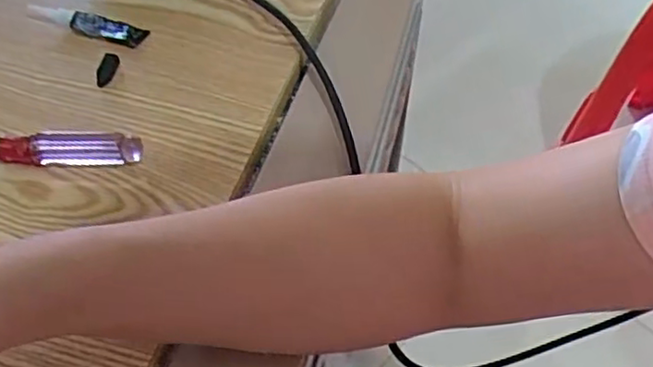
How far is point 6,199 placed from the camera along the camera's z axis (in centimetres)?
37.2

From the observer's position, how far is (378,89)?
66.7cm

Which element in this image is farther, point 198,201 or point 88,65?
point 88,65

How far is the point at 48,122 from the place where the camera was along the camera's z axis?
0.41 m

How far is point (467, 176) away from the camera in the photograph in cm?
33.7

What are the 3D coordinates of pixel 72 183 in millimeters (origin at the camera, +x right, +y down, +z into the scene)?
(-141, 0, 379)

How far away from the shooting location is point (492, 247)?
0.31 m

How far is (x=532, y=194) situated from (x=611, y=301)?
0.06m

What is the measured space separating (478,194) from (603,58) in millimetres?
1797

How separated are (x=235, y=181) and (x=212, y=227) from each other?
9.7cm

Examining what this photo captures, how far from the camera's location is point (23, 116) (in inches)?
16.15

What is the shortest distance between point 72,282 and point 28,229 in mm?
115

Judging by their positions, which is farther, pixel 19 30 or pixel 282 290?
pixel 19 30

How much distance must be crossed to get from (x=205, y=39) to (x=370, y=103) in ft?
0.84

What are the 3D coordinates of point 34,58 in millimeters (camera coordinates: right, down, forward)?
(-190, -82, 442)

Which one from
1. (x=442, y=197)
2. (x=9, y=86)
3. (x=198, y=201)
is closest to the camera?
(x=442, y=197)

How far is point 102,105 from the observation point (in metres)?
0.42

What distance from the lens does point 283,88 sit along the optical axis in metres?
0.43

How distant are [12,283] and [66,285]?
0.063 feet

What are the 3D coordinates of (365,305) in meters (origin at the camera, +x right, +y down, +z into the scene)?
(0.017, 0.054, 0.300)

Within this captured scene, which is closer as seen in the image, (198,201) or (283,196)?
(283,196)

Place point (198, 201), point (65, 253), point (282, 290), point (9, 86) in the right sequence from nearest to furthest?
point (65, 253) → point (282, 290) → point (198, 201) → point (9, 86)

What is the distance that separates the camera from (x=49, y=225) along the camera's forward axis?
1.191 feet
